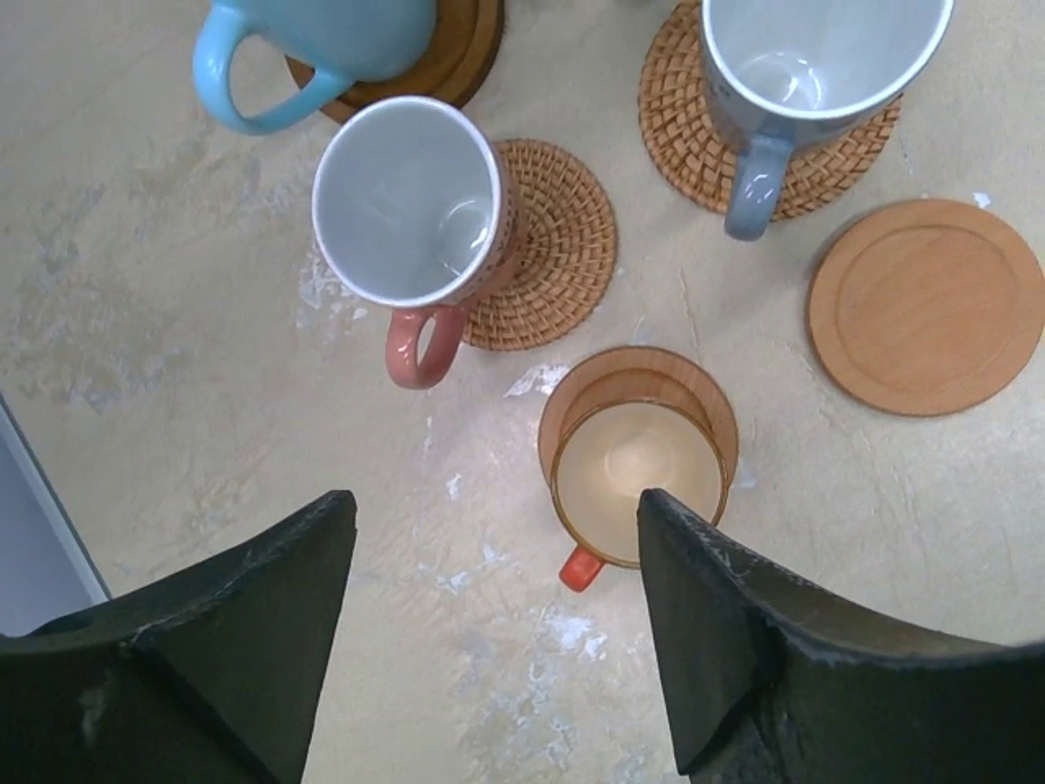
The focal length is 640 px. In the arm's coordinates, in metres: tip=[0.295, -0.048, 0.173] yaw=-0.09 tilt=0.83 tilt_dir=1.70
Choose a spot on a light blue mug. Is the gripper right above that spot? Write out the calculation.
Light blue mug: at (353, 41)
Going straight down, the gripper lands at: (565, 456)
Gap right in the picture ≈ -0.084 m
Gap up in the picture ≈ 0.162 m
Picture right, in the arm's axes = (cos(yaw), sin(yaw)) = (cos(-0.09), sin(-0.09)) = (0.996, -0.090)
Picture up, in the arm's axes = (-sin(yaw), cos(yaw)) = (0.090, 0.996)
Move = gap right × picture right + gap up × picture up = -0.084 × (0.996, -0.090) + 0.162 × (0.090, 0.996) = (-0.069, 0.169) m
Goal = tip + move = (0.295, -0.048) + (-0.069, 0.169) = (0.226, 0.121) m
Length of the move = √((-0.069)² + 0.169²) = 0.183 m
Lined up (within 0.02 m)? 0.183 ≥ 0.02, so no
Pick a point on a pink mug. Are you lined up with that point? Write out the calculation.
Pink mug: at (418, 224)
Going straight down, the gripper lands at: (565, 456)
Gap right in the picture ≈ -0.070 m
Gap up in the picture ≈ 0.097 m
Picture right, in the arm's axes = (cos(yaw), sin(yaw)) = (cos(-0.09), sin(-0.09)) = (0.996, -0.090)
Picture up, in the arm's axes = (-sin(yaw), cos(yaw)) = (0.090, 0.996)
Move = gap right × picture right + gap up × picture up = -0.070 × (0.996, -0.090) + 0.097 × (0.090, 0.996) = (-0.061, 0.103) m
Goal = tip + move = (0.295, -0.048) + (-0.061, 0.103) = (0.234, 0.055) m
Length of the move = √((-0.061)² + 0.103²) = 0.120 m
Lined up (within 0.02 m)? 0.120 ≥ 0.02, so no
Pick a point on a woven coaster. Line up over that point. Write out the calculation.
Woven coaster: at (560, 281)
Going straight down, the gripper lands at: (565, 456)
Gap right in the picture ≈ -0.011 m
Gap up in the picture ≈ 0.074 m
Picture right, in the arm's axes = (cos(yaw), sin(yaw)) = (cos(-0.09), sin(-0.09)) = (0.996, -0.090)
Picture up, in the arm's axes = (-sin(yaw), cos(yaw)) = (0.090, 0.996)
Move = gap right × picture right + gap up × picture up = -0.011 × (0.996, -0.090) + 0.074 × (0.090, 0.996) = (-0.004, 0.075) m
Goal = tip + move = (0.295, -0.048) + (-0.004, 0.075) = (0.291, 0.027) m
Length of the move = √((-0.004)² + 0.075²) = 0.075 m
Lined up to begin with (within 0.02 m)? 0.075 ≥ 0.02, so no
